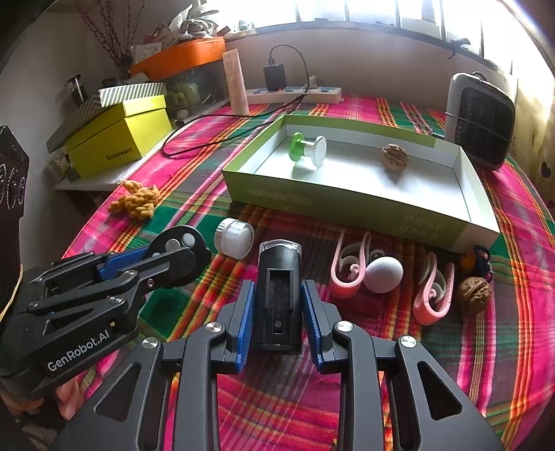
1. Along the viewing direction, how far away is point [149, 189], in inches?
Roughly 8.9 inches.
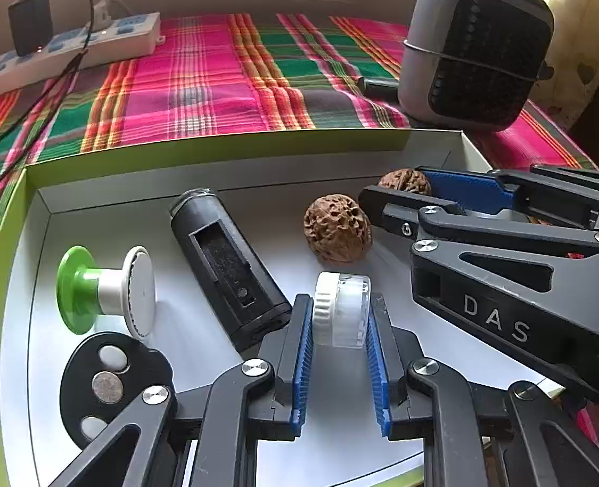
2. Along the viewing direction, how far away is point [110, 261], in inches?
Roughly 5.2 inches.
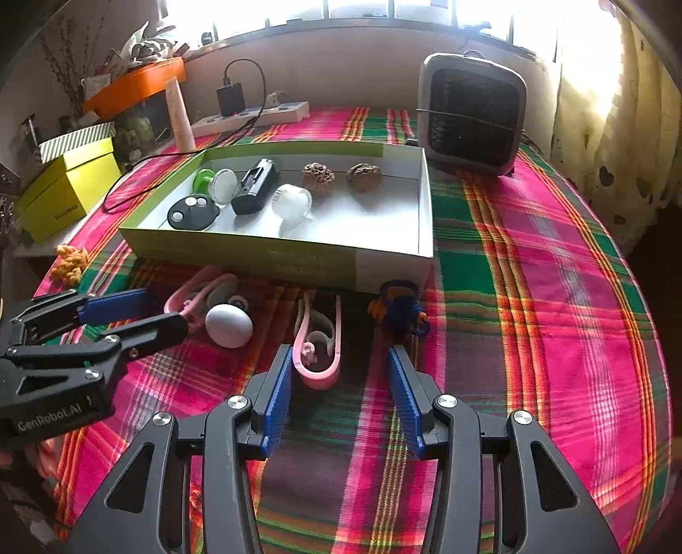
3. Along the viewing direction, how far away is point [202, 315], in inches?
Roughly 5.5 inches.
